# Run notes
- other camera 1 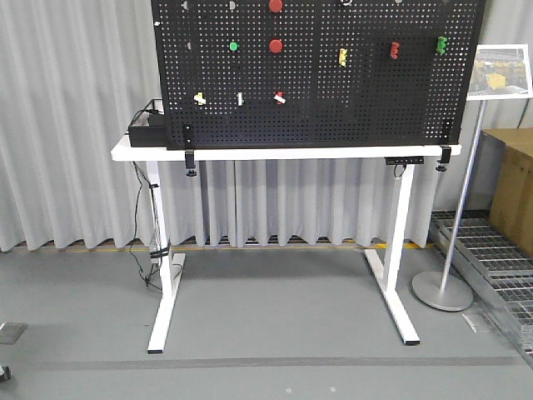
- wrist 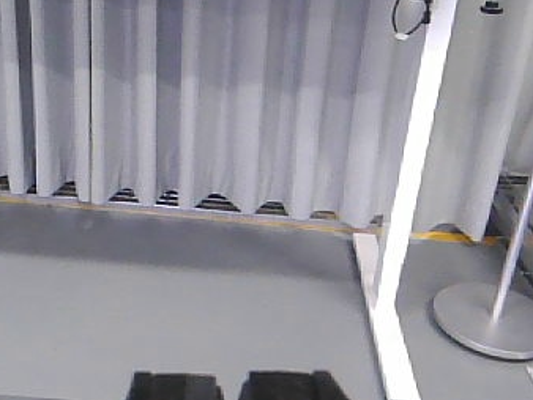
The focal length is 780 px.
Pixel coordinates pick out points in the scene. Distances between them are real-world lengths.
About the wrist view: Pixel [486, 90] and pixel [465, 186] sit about 0.27 m from each other.
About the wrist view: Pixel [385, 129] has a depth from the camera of 2.08 m.
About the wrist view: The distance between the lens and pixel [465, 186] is 2.16 m.
